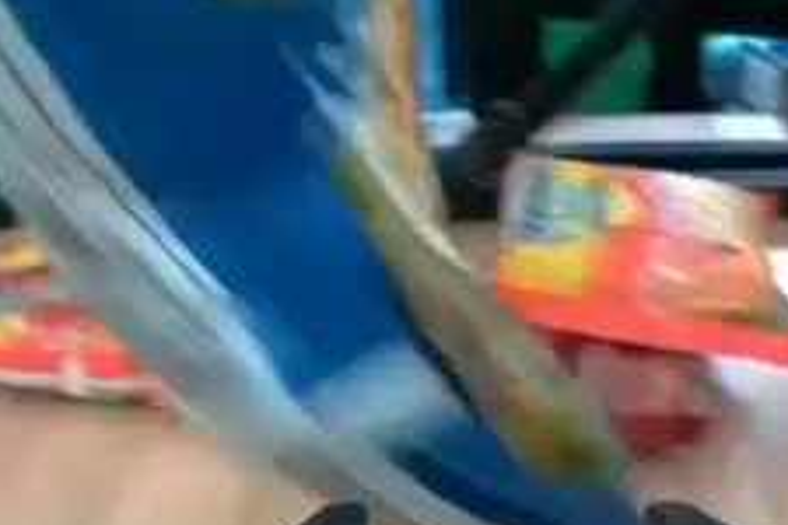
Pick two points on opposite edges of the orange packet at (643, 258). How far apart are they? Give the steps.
Actual span ≈ 9.8 cm
Edges: (501, 239), (771, 275)
Span in pixels = sqrt((771 - 501)^2 + (275 - 239)^2) = 272 px
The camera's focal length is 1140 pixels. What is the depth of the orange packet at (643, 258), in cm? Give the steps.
Depth = focal length * actual span / span in pixels = 1140 * 9.8 / 272 = 41.1 cm
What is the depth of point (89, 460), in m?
0.447
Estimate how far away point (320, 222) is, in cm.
9.5
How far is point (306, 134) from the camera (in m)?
0.094
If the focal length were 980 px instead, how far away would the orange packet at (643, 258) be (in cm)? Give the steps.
Depth = focal length * actual span / span in pixels = 980 * 9.8 / 272 = 35.3 cm
